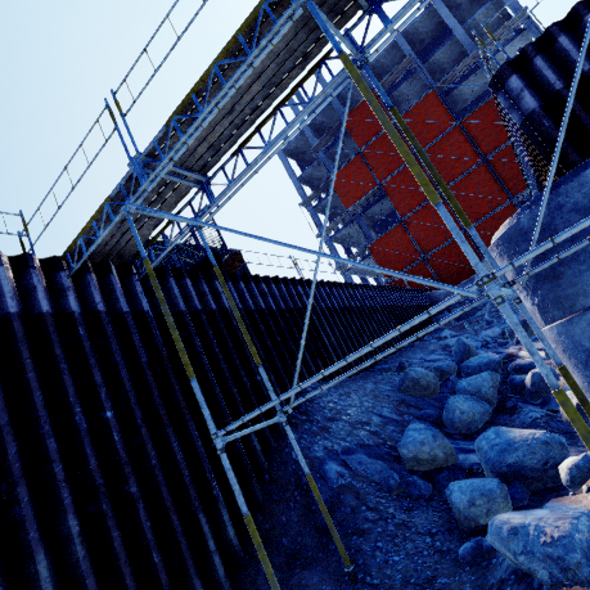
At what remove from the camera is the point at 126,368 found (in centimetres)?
786

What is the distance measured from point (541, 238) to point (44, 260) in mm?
8402

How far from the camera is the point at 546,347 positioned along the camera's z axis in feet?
15.4

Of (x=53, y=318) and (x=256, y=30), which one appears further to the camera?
(x=53, y=318)

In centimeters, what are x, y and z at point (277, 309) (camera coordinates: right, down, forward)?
(-56, 47, 1291)

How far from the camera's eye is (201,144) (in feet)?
23.3

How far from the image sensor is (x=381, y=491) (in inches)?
307

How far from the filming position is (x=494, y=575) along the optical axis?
15.0 ft

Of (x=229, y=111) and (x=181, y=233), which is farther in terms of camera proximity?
(x=181, y=233)

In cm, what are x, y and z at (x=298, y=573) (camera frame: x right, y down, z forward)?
(6, 479, 686)

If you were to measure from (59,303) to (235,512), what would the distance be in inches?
202

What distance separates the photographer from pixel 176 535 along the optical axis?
670 centimetres

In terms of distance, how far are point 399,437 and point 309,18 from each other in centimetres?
844

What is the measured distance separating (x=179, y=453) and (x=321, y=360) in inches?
252

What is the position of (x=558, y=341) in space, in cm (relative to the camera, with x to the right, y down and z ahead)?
(382, 68, 585)

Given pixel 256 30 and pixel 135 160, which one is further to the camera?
pixel 135 160

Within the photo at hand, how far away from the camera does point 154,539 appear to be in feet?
21.1

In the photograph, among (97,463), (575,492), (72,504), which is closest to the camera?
(575,492)

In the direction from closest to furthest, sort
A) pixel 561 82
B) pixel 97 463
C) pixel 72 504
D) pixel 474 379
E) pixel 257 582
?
1. pixel 72 504
2. pixel 97 463
3. pixel 257 582
4. pixel 561 82
5. pixel 474 379

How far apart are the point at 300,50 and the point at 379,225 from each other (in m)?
39.3

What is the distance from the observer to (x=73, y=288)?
8006 millimetres

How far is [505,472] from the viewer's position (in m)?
6.37

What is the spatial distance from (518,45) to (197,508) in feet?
126
